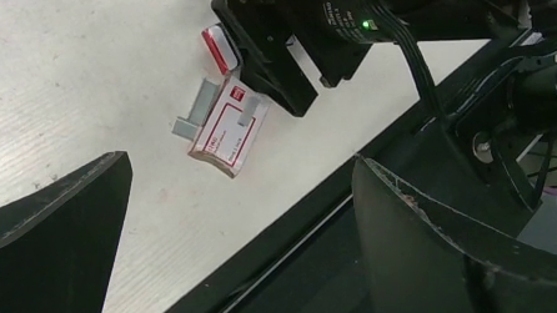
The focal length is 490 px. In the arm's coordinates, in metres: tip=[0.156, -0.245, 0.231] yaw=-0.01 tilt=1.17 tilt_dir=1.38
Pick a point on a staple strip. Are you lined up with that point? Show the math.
Staple strip: at (196, 110)
Going straight down, the gripper lands at: (130, 205)
Gap right in the image ~ 0.044 m
Gap up in the image ~ 0.072 m
Image right, in the arm's axes = (cos(yaw), sin(yaw)) = (cos(-0.01), sin(-0.01)) = (1.000, -0.010)
Image up, in the arm's axes = (-sin(yaw), cos(yaw)) = (0.010, 1.000)
Move = gap right * image right + gap up * image up = 0.044 * (1.000, -0.010) + 0.072 * (0.010, 1.000) = (0.045, 0.072) m
Target = tip + move = (0.156, -0.245) + (0.045, 0.072) = (0.201, -0.173) m
Distance to move = sqrt(0.045**2 + 0.072**2) = 0.085 m
Lined up (within 0.02 m)? 0.085 >= 0.02, so no
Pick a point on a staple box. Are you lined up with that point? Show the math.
Staple box: at (232, 135)
Going straight down, the gripper lands at: (130, 205)
Gap right in the image ~ 0.074 m
Gap up in the image ~ 0.056 m
Image right, in the arm's axes = (cos(yaw), sin(yaw)) = (cos(-0.01), sin(-0.01)) = (1.000, -0.010)
Image up, in the arm's axes = (-sin(yaw), cos(yaw)) = (0.010, 1.000)
Move = gap right * image right + gap up * image up = 0.074 * (1.000, -0.010) + 0.056 * (0.010, 1.000) = (0.075, 0.055) m
Target = tip + move = (0.156, -0.245) + (0.075, 0.055) = (0.231, -0.190) m
Distance to move = sqrt(0.075**2 + 0.055**2) = 0.093 m
Lined up (within 0.02 m)? 0.093 >= 0.02, so no
